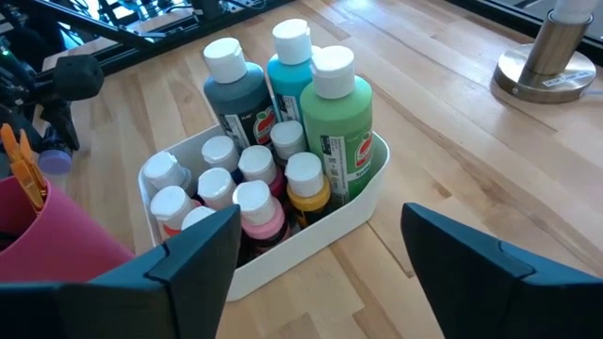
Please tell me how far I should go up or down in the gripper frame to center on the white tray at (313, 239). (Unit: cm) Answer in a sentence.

The up/down move of the end effector in its own frame that lines it up with the white tray at (313, 239) is 9.4 centimetres down.

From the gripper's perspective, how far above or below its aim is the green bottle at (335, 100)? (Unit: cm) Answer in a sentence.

On the wrist cam picture, the green bottle is away from where the fingers aim, vertically, by 2.6 centimetres up.

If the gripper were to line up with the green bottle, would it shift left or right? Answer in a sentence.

Aligning the TCP with the green bottle requires a shift to the right.

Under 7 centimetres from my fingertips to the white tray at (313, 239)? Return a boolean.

false

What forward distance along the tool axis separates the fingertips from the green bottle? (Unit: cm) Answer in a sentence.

In the pointing direction, the distance still to close between the jaws and the green bottle is 10.5 centimetres.

